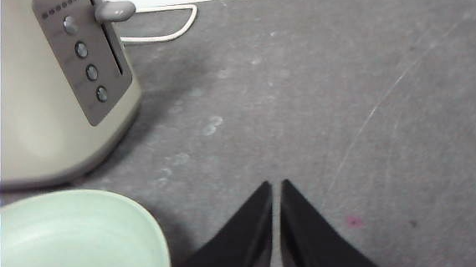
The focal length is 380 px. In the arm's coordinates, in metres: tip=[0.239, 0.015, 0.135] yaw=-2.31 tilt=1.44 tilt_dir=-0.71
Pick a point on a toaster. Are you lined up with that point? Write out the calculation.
Toaster: at (50, 94)
Spot straight below the gripper: below the image
Offset right in the image ≈ -0.175 m
Offset up in the image ≈ 0.156 m
Image right, in the arm's axes = (cos(yaw), sin(yaw)) = (cos(-2.31), sin(-2.31)) = (-0.674, -0.739)
Image up, in the arm's axes = (-sin(yaw), cos(yaw)) = (0.739, -0.674)
Move = offset right · image right + offset up · image up = -0.175 · (-0.674, -0.739) + 0.156 · (0.739, -0.674) = (0.233, 0.024) m
Goal = tip + move = (0.239, 0.015) + (0.233, 0.024) = (0.472, 0.039) m
Distance to move = √(0.233² + 0.024²) = 0.234 m
Lined up (within 0.02 m)? 0.234 ≥ 0.02, so no
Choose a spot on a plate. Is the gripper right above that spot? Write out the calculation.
Plate: at (76, 244)
Spot straight below the gripper: below the image
Offset right in the image ≈ -0.168 m
Offset up in the image ≈ 0.096 m
Image right, in the arm's axes = (cos(yaw), sin(yaw)) = (cos(-2.31), sin(-2.31)) = (-0.674, -0.739)
Image up, in the arm's axes = (-sin(yaw), cos(yaw)) = (0.739, -0.674)
Move = offset right · image right + offset up · image up = -0.168 · (-0.674, -0.739) + 0.096 · (0.739, -0.674) = (0.184, 0.059) m
Goal = tip + move = (0.239, 0.015) + (0.184, 0.059) = (0.423, 0.074) m
Distance to move = √(0.184² + 0.059²) = 0.193 m
Lined up (within 0.02 m)? 0.193 ≥ 0.02, so no
